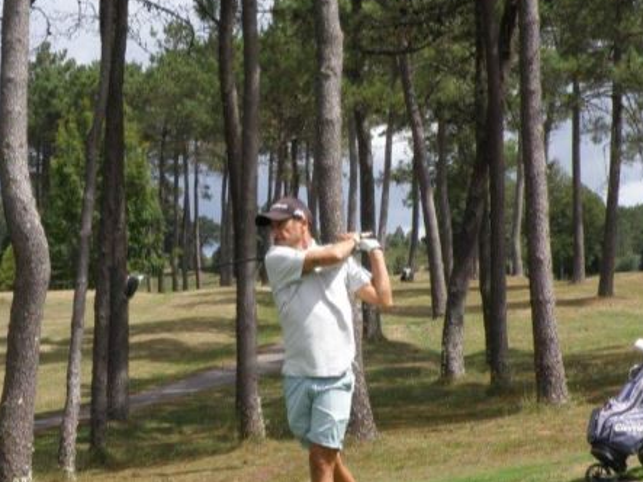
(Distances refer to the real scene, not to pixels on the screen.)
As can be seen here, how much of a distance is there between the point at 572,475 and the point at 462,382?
1378 cm

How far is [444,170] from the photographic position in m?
49.2

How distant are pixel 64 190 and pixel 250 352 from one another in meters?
46.5

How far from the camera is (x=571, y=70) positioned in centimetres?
3851

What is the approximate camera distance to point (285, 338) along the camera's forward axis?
7512 mm

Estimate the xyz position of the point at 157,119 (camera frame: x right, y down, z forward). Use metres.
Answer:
(-8.13, -6.01, 66.12)

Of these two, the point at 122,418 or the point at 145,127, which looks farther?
the point at 145,127

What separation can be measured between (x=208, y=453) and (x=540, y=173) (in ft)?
22.8

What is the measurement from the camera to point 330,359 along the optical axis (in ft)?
24.0

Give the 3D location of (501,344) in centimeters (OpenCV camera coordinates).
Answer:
(341, 197, 2525)

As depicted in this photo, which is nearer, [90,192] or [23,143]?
[23,143]

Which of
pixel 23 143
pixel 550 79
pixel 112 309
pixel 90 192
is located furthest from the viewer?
pixel 550 79

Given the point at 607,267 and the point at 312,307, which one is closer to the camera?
the point at 312,307

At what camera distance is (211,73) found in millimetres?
53899

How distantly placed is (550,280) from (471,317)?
22.2m

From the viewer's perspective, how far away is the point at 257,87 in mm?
22405

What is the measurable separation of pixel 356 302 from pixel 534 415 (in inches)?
133

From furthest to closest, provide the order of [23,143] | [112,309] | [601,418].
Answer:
[112,309]
[23,143]
[601,418]

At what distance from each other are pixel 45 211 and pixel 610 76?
42.9 metres

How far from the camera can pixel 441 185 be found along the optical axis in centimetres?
4943

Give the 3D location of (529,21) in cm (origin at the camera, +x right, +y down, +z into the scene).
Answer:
(333, -352, 2150)

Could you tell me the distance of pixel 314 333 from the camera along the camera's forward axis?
735 centimetres

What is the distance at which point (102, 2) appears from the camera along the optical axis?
77.6 ft
